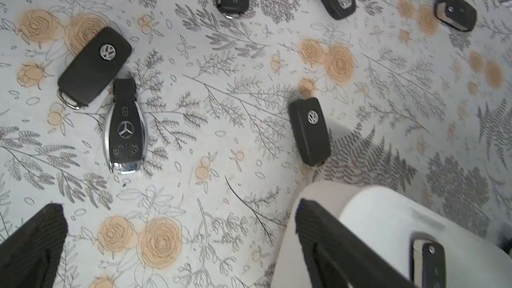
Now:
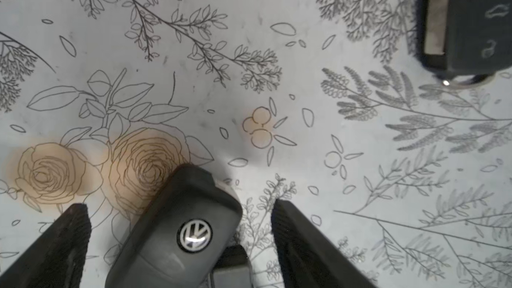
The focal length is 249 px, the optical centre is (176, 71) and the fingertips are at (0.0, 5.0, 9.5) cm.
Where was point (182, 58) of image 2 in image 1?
out of view
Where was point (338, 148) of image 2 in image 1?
[183, 42]
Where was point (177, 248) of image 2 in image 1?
[98, 56]
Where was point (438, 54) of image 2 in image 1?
[220, 2]
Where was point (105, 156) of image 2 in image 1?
[69, 22]
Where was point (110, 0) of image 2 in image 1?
out of view
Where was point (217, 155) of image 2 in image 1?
[124, 33]
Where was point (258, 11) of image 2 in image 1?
out of view
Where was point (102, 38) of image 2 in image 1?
out of view
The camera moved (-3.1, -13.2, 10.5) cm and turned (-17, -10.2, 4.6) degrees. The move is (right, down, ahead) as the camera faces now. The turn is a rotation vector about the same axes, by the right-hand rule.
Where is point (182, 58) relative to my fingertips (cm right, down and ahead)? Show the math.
Match in image 1: out of view, so can't triangulate
Depth ≈ 10.2 cm
Right of the camera = (x - centre x) × depth / focal length = (182 - 176) × 10.2 / 249 = 0.2 cm
Down from the camera = (y - centre y) × depth / focal length = (58 - 71) × 10.2 / 249 = -0.5 cm
From the fingertips = (right, down, depth) - fingertips = (0.2, -0.5, 10.2) - (0.0, 5.0, 9.5) = (0.2, -5.5, 0.7) cm
Would the fingertips close on that exact spot? no
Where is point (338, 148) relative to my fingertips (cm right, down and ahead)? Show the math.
Match in image 1: (183, 42)
Lens distortion: small
With the camera's turn undone = (183, 42) rotated by (17, 10.2, -4.6) degrees = (225, -42)
Parallax in y = -42 - 148 = -190 px
Pixels from centre = -42 - 71 = -113 px
Depth = (focal length × move down - pixels from centre × move ahead) / parallax = (249 × (-13.2) - (-113) × 10.5) / (-190) = (-3286.8 - (-1186.5)) / (-190) = -2100.3 / (-190) = 11.1 cm
Right of the camera ≈ 7.2 cm
Down from the camera ≈ 3.2 cm
From the fingertips = (right, down, depth) - fingertips = (7.2, 3.2, 11.1) - (0.0, 5.0, 9.5) = (7.2, -1.8, 1.6) cm
Would the fingertips close on that exact spot? no
